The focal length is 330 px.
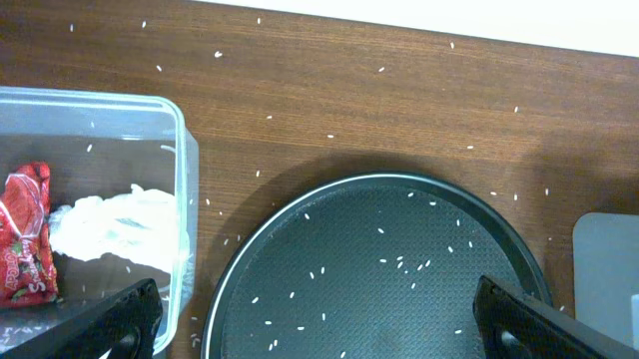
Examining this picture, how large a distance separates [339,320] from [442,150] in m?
0.22

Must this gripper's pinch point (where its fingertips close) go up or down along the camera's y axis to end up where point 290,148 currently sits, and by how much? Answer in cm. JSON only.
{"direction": "up", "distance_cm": 6.8}

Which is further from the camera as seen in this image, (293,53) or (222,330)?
(293,53)

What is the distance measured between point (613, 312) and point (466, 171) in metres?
0.20

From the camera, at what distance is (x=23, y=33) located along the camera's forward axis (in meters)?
0.33

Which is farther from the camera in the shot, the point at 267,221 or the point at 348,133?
the point at 348,133

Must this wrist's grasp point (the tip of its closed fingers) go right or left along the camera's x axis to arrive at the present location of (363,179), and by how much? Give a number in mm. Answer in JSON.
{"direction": "right", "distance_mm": 46}

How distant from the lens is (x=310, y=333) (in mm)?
326

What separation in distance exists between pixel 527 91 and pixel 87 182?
19.56 inches

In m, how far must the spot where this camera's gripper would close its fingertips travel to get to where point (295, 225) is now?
0.24

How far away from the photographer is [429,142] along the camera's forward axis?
14.39 inches

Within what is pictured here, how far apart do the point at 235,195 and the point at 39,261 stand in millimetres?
184

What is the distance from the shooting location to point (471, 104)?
0.38m

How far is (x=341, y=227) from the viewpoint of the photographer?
339mm

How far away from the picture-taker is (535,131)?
0.38 metres

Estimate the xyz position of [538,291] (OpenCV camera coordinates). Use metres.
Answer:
(0.234, 0.119, 0.343)

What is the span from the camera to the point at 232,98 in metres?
0.34

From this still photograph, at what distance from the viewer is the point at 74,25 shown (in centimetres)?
33.3

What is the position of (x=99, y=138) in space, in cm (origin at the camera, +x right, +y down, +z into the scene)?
(-22.1, -4.2, 32.1)

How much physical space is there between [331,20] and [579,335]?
374 millimetres

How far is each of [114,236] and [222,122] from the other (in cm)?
15.0

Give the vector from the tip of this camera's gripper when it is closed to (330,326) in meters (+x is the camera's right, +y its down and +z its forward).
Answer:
(0.012, 0.115, 0.234)

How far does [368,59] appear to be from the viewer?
0.37 metres

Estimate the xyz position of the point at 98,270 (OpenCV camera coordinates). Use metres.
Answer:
(-0.214, 0.087, 0.309)
